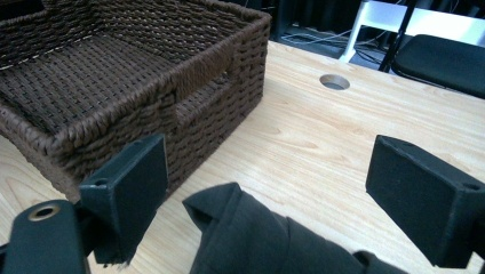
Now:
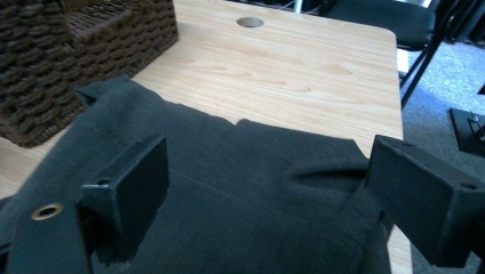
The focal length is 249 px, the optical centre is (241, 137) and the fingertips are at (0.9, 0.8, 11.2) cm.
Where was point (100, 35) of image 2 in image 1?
[200, 116]
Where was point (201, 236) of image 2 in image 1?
out of view
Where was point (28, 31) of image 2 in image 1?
[143, 129]
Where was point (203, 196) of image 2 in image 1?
out of view
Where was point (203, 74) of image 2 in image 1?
[293, 153]
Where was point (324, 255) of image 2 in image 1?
out of view
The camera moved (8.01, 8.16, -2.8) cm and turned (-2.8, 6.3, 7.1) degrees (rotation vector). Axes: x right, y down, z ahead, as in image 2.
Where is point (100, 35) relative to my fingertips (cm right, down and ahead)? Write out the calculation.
In image 1: (200, 116)
Lens distortion: small
With the camera's turn undone = (200, 116) rotated by (2.8, -6.3, -7.1) degrees = (168, 110)
Disparity in y = 110 − 35 = 75 px
Pixels from centre = 110 − 137 = -27 px
Depth = (focal length × move down − pixels from centre × move ahead) / disparity = (249 × 8.16 − (-27) × (-2.8)) / 75 = (2031.84 − 75.6) / 75 = 1956.24 / 75 = 26.1 cm
Right of the camera ≈ -15.0 cm
Down from the camera ≈ -10.8 cm
From the fingertips = (right, down, depth) − fingertips = (-15.0, -10.8, 26.1) − (0.9, 0.8, 11.2) = (-15.9, -11.6, 14.9) cm
Between the fingers? no
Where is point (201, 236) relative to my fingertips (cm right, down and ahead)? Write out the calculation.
In image 1: out of view, so can't triangulate
Depth by eye ≈ 15.3 cm
Right of the camera = (x − centre x) × depth / focal length = (201 − 241) × 15.3 / 249 = -2.5 cm
Down from the camera = (y − centre y) × depth / focal length = (236 − 137) × 15.3 / 249 = 6.1 cm
From the fingertips = (right, down, depth) − fingertips = (-2.5, 6.1, 15.3) − (0.9, 0.8, 11.2) = (-3.4, 5.3, 4.1) cm
Between the fingers? no
